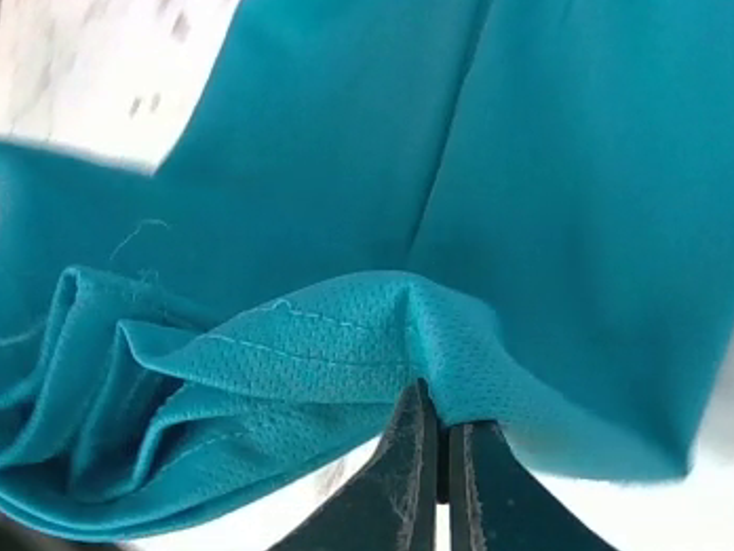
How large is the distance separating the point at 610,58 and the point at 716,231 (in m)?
0.06

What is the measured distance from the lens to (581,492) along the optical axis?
0.788 feet

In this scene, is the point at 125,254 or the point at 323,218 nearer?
the point at 125,254

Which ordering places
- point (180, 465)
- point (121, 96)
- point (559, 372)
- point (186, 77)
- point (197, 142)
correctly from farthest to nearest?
point (121, 96), point (186, 77), point (197, 142), point (559, 372), point (180, 465)

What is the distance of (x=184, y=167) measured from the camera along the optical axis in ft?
0.99

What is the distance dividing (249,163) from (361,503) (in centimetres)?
21.6

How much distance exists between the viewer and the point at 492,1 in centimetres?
25.7

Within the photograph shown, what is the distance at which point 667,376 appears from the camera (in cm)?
22.0

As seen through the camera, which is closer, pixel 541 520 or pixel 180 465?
pixel 541 520

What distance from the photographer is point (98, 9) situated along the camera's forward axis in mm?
391

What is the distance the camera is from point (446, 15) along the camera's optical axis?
26.4cm

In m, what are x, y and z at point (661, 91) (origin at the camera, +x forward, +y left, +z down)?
(0.226, -0.083, -0.052)

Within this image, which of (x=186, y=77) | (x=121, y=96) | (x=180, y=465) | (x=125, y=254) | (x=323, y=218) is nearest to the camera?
(x=180, y=465)

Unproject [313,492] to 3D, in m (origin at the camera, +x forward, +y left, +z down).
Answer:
(0.304, 0.019, 0.080)

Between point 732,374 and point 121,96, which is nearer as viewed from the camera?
point 732,374

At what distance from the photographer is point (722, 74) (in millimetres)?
217

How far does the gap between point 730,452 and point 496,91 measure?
5.00 inches

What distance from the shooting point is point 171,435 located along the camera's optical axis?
16.5cm

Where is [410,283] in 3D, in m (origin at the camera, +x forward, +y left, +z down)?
(0.140, -0.008, 0.001)

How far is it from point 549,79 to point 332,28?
8.2 cm

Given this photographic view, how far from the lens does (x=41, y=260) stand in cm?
18.8

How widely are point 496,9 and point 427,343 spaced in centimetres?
15.4

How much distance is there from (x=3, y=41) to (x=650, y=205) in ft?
1.15
